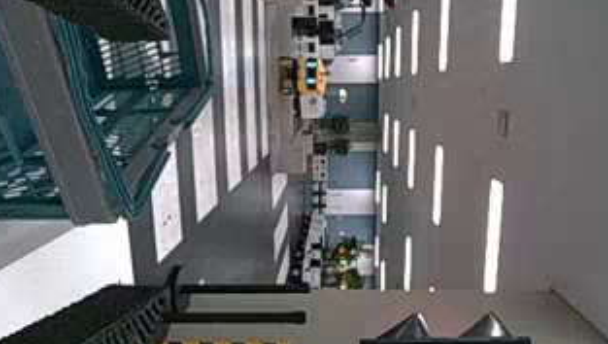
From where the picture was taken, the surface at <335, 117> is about 11.21 metres away.
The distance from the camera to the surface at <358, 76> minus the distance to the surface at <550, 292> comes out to 7.95 metres.
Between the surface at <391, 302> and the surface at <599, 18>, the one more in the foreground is the surface at <599, 18>.
